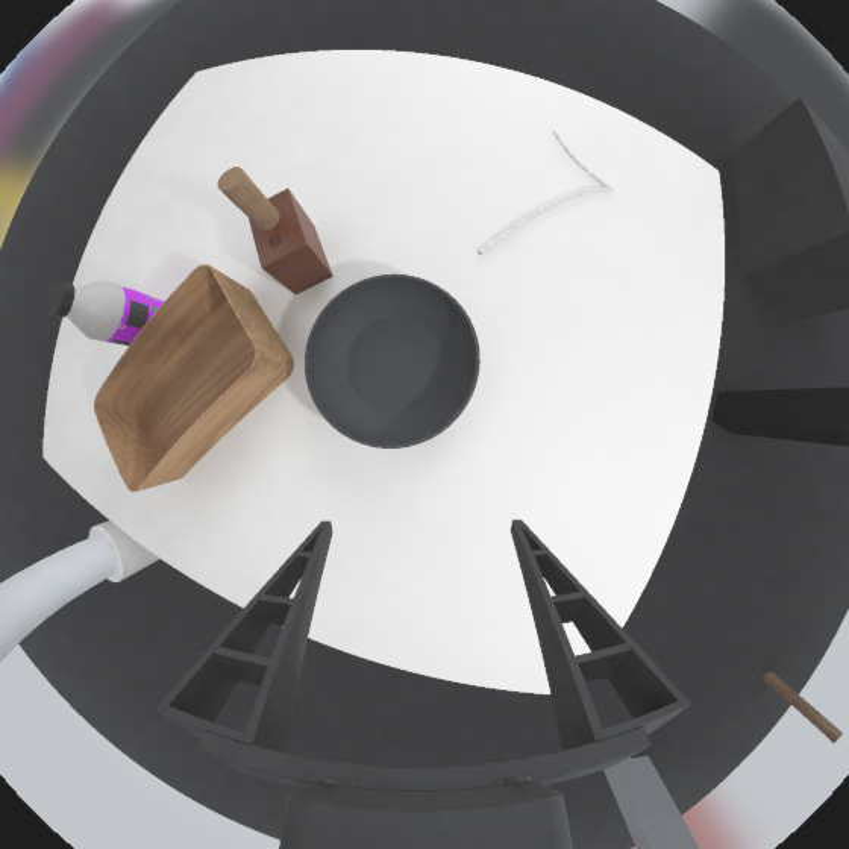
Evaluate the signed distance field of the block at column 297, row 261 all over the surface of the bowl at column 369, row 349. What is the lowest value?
38 mm
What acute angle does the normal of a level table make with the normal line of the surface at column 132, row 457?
90 degrees
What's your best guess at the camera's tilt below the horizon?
87 degrees
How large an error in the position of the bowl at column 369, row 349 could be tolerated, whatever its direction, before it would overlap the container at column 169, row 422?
27 mm
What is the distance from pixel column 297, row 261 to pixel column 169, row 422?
243 mm
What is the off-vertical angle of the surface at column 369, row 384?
90 degrees
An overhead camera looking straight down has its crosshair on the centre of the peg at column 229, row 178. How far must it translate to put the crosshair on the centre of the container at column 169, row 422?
177 mm
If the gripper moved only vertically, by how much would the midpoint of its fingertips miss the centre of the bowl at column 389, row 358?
93 mm
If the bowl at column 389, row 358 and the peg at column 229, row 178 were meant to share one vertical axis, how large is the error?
159 mm
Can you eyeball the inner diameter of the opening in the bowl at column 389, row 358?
140 mm
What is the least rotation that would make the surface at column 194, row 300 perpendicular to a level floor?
0 degrees
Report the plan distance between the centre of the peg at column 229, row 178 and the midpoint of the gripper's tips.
248 mm
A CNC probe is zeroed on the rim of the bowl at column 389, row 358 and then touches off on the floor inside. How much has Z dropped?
35 mm
